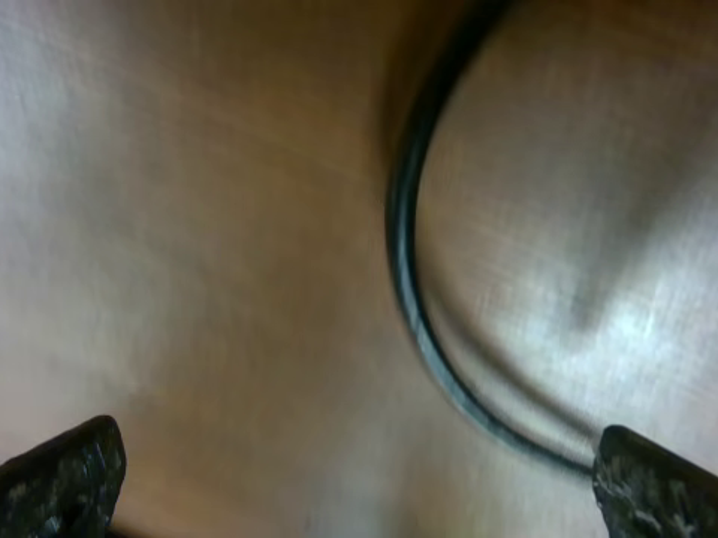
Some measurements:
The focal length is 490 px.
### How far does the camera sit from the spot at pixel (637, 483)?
~0.080 metres

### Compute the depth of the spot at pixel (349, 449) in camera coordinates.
~0.155 metres

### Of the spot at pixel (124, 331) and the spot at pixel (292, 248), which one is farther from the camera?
the spot at pixel (124, 331)

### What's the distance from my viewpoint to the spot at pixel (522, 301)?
~0.105 metres

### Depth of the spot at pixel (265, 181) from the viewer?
~0.104 metres

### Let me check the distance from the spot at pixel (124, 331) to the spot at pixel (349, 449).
~0.079 metres

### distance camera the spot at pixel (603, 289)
~0.098 metres

